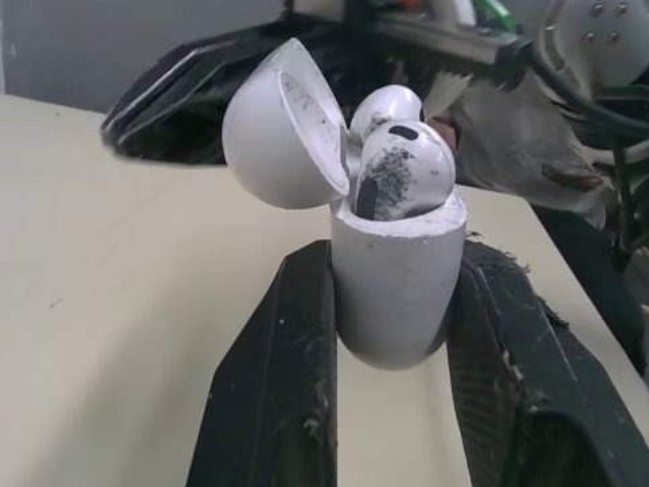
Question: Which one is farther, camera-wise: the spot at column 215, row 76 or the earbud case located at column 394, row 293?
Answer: the spot at column 215, row 76

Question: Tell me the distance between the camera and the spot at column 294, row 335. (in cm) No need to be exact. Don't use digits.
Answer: seven centimetres

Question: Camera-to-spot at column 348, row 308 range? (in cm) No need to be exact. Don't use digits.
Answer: eight centimetres

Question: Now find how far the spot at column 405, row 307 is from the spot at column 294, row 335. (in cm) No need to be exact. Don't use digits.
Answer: two centimetres

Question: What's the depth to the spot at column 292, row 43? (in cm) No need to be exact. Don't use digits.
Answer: nine centimetres

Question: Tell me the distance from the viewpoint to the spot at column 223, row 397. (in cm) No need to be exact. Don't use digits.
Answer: six centimetres

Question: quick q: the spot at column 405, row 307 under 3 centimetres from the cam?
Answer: no

